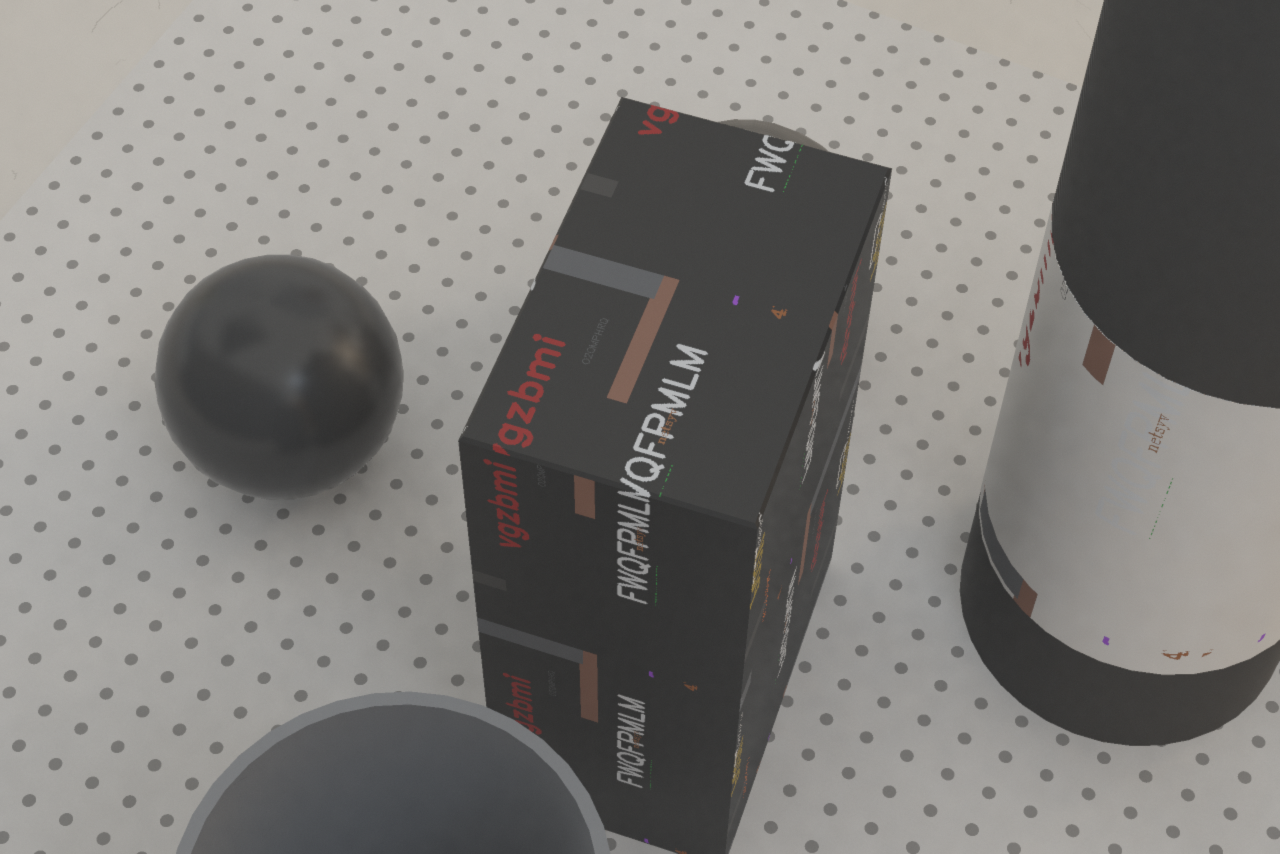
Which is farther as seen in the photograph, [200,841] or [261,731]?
[261,731]

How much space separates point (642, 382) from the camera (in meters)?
0.444

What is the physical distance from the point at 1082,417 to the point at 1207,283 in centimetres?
6.4

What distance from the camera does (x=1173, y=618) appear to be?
52.6cm

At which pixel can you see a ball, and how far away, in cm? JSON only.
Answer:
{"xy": [279, 376], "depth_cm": 57.1}

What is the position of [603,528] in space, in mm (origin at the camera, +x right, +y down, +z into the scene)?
(-7, 20, 445)

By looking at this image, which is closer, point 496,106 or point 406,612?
point 406,612

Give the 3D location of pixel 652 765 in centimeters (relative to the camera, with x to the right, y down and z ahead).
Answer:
(0.3, 8.0, 52.6)

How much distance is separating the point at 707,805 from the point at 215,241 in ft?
0.819

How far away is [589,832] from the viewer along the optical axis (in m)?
0.446

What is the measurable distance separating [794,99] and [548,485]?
301mm

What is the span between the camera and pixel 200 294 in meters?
0.586

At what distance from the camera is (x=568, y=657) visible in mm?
495

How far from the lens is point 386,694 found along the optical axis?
0.462m

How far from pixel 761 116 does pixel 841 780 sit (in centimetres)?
23.0

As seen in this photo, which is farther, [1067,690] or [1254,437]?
[1067,690]

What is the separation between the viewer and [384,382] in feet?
1.935

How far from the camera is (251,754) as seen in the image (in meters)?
0.454
